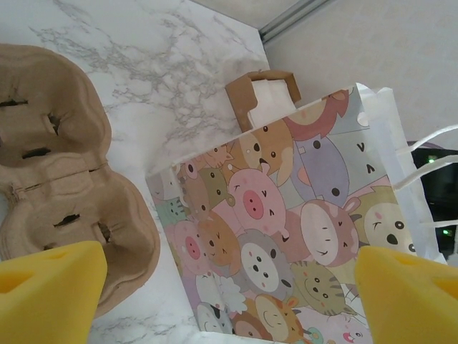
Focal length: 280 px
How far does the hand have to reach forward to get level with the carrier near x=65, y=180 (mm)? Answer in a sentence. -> In the pointing direction, the distance still to close between the jaws and the carrier near x=65, y=180 is 110 mm.
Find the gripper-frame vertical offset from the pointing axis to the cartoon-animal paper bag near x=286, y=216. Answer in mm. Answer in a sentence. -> The up/down offset of the cartoon-animal paper bag near x=286, y=216 from the tool axis, in the gripper's own frame, is 70 mm down.
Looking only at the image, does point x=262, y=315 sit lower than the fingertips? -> Yes.
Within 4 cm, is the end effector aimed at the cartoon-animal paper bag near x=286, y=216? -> No.
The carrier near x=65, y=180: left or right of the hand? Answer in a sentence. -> Horizontally, the carrier near x=65, y=180 is offset from the gripper to the left.
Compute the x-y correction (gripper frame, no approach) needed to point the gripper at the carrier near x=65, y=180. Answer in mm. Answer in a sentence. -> The alignment correction needed for the carrier near x=65, y=180 in the tool frame is 126 mm left and 38 mm down.
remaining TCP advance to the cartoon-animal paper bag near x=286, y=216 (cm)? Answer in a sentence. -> Counting only the direction the gripper points, the cartoon-animal paper bag near x=286, y=216 is ahead of the jaw tips by 11.1 cm.
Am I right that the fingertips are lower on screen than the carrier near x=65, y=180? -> Yes.
